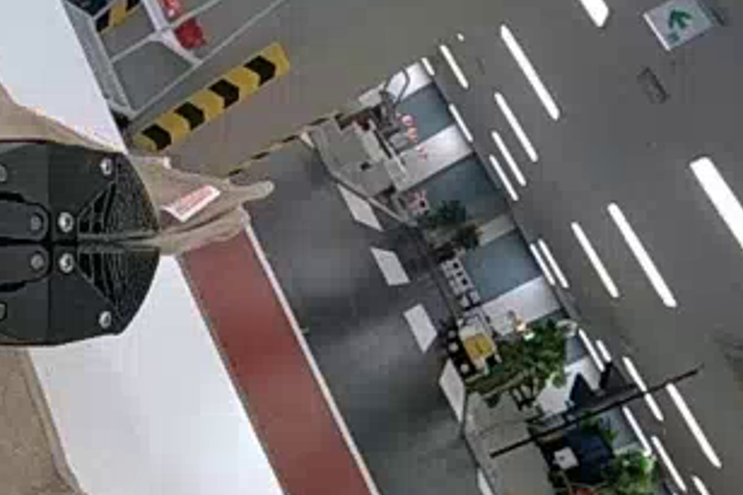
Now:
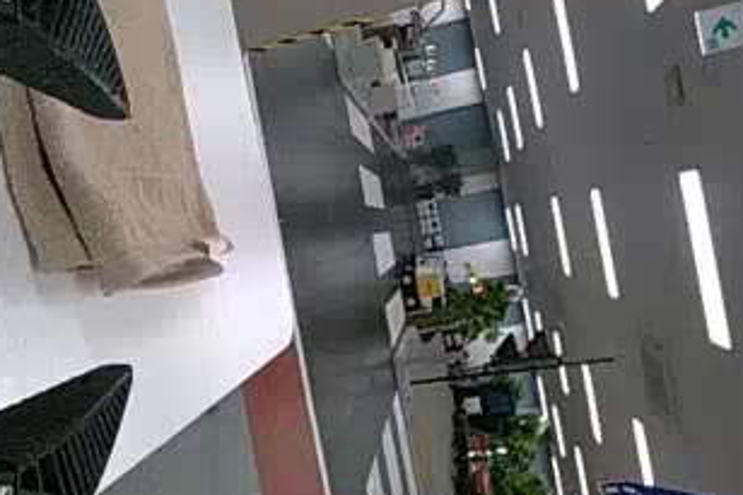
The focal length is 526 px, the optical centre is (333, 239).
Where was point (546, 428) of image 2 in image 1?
[654, 463]
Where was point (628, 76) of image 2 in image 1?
[603, 88]
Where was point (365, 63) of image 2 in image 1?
[349, 151]
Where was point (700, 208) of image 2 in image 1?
[726, 194]
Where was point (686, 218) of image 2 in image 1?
[715, 207]
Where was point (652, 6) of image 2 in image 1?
[600, 20]
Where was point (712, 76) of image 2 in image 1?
[685, 66]
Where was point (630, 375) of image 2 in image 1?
[722, 383]
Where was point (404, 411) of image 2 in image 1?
[493, 489]
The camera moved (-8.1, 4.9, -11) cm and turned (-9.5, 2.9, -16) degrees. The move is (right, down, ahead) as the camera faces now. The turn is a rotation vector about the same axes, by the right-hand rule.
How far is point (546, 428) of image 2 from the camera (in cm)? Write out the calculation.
Same point in image 1: (654, 463)
Lens distortion: small
Without the rotation = (654, 463) rotated by (9.5, -2.9, 16) degrees = (544, 430)
Disparity in x = 544 − 546 = -2 px, too small to triangulate
Estimated depth ≈ 1232.8 cm
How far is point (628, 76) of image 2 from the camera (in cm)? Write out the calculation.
Same point in image 1: (603, 88)
Lens distortion: small
Without the rotation = (603, 88) rotated by (9.5, -2.9, 16) degrees = (627, 76)
Disparity in x = 627 − 628 = -1 px, too small to triangulate
Estimated depth ≈ 451.8 cm
